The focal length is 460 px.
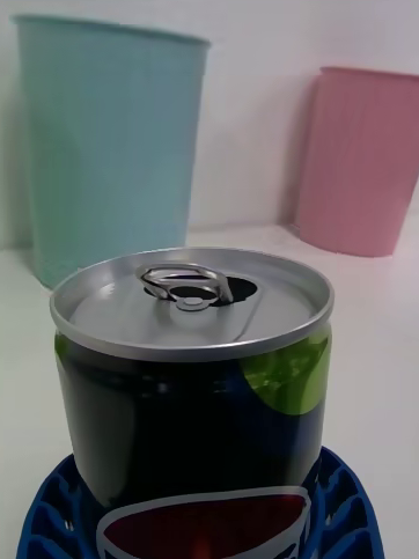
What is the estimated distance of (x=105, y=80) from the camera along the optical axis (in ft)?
1.117

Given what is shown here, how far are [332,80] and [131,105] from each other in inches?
12.68

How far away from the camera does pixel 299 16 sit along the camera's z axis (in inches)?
23.10

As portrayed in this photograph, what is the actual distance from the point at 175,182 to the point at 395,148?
30.9 cm

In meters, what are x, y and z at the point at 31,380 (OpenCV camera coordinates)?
(-0.120, 0.068, 0.303)

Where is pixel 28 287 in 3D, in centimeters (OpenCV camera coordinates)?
(-17.3, 0.8, 43.2)

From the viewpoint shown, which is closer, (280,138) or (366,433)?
(366,433)

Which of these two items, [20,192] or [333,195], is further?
[333,195]

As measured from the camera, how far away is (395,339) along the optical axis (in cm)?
41.0

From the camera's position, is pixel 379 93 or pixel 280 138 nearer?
pixel 379 93

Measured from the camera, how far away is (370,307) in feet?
1.542

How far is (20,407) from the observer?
0.278 m

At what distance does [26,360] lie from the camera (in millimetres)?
323

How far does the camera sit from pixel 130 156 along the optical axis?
1.219 feet

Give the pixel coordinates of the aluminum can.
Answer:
(192, 413)

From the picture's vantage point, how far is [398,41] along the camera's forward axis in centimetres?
68.8

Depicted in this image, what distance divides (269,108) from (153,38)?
31.2 cm

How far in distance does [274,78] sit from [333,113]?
94 millimetres
